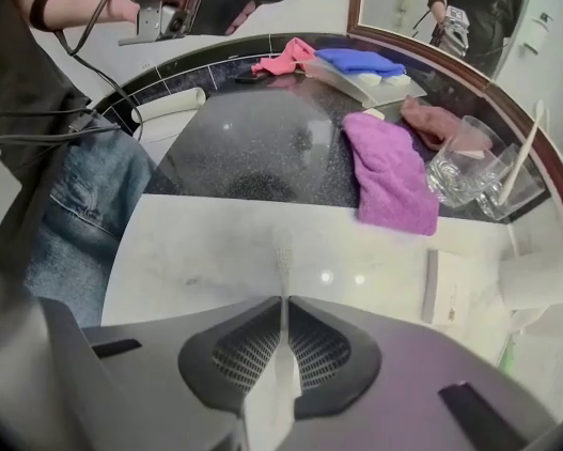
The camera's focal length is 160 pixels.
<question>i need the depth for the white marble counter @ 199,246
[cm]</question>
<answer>16.9 cm or so.</answer>
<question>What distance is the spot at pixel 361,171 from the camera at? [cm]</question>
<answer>15.8 cm from the camera.</answer>
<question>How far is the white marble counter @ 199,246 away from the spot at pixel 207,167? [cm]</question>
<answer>Estimated: 11.6 cm.</answer>
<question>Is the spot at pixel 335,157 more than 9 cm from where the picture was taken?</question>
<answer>yes</answer>
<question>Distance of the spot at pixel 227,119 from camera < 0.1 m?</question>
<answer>no</answer>
